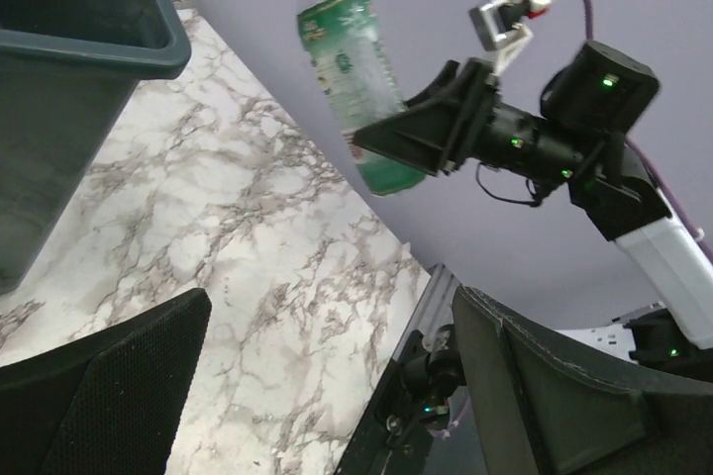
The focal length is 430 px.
Sweeping your eyes across from the right edge, would the bin @ (33,81) be seen after or before the midpoint? after
The bin @ (33,81) would end up on which side, right or left, if the picture were turned through 180°? right
